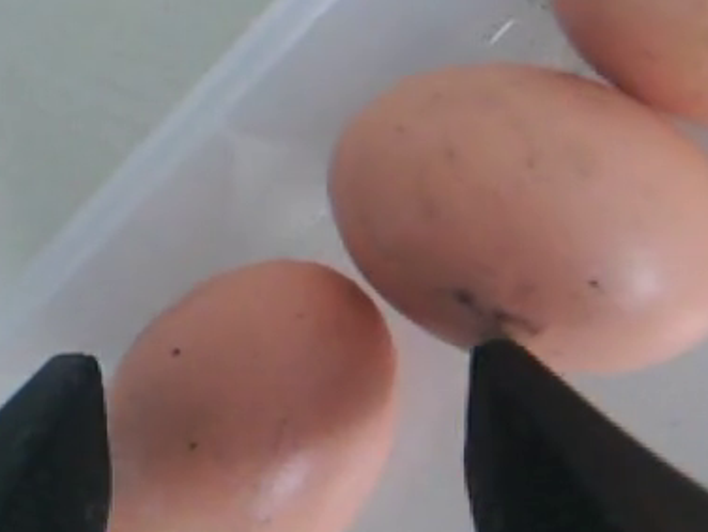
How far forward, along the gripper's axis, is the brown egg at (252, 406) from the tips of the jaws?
0.9 cm.
